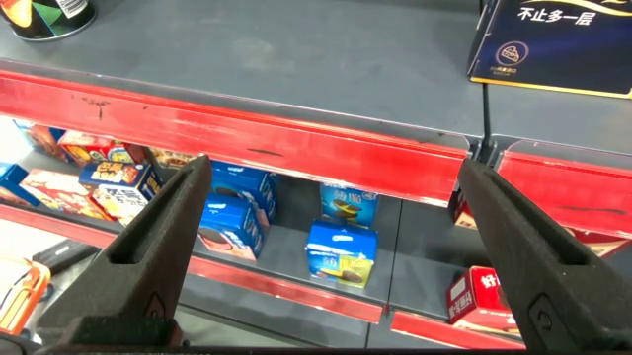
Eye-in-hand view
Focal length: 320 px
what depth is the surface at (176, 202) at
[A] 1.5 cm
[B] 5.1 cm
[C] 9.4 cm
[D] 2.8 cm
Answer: C
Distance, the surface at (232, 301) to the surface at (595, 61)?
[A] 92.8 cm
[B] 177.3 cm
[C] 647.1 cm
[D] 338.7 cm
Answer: A
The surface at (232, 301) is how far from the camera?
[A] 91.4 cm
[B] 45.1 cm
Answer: A
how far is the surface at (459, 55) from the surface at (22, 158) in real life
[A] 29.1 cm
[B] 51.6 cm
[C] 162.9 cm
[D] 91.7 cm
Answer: D
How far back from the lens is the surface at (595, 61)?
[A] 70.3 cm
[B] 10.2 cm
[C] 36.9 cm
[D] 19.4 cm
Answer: D
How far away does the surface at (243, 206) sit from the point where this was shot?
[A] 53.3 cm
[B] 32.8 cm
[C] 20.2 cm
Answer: A
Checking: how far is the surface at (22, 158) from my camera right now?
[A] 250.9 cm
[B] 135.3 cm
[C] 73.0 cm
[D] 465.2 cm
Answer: C
